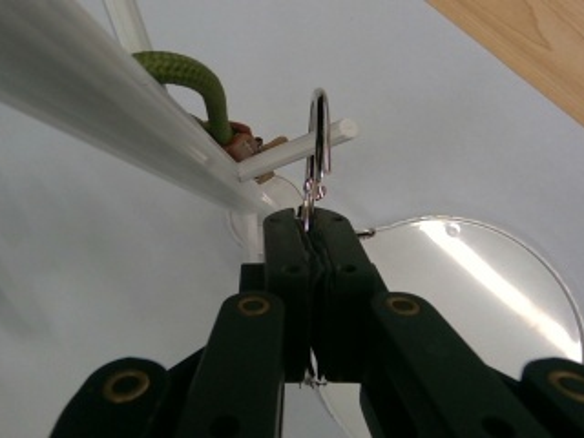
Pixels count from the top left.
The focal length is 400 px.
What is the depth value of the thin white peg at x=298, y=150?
The depth is 4.9 in.

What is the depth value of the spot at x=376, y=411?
The depth is 2.9 in.

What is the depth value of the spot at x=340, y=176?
The depth is 11.4 in.

